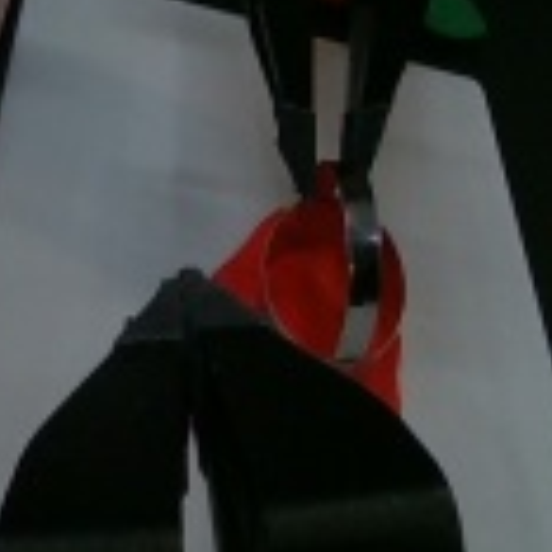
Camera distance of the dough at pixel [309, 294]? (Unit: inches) 12.3
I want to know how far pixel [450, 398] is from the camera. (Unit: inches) 13.7
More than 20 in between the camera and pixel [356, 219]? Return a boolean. False
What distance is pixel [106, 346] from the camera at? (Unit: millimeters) 297
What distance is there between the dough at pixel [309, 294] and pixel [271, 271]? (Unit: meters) 0.017
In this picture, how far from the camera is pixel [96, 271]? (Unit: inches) 12.3
